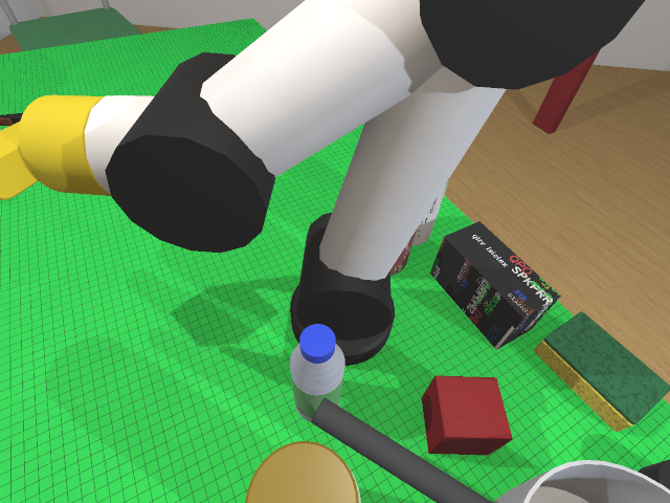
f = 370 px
Query: How far off is the sponge at (602, 372) from whoever took this picture in millimetres? Leave out the unit.
Result: 417
Query: Tell me if the box at (491, 284) is farther away than the bottle at (316, 370).
Result: Yes
Query: Can you tell how far pixel (347, 330) is from the camera in millimetres? Leave out the unit.
Result: 399
Query: Is pixel (594, 27) nearer the camera than pixel (541, 184), or is it the reverse?
Result: pixel (594, 27)
Query: Pixel (426, 402) or pixel (356, 125), which one's closer?
Result: pixel (356, 125)
